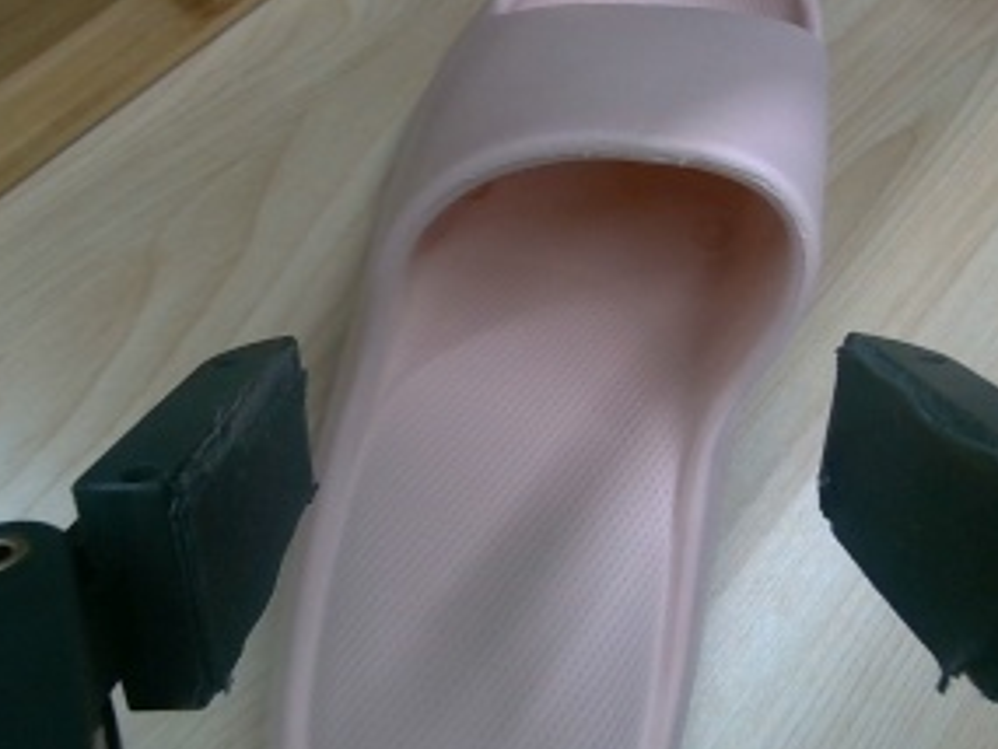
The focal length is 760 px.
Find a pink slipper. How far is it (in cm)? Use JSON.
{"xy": [593, 260], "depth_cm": 21.0}
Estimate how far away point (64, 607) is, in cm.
6.4
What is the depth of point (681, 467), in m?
0.20
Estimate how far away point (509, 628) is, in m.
0.18
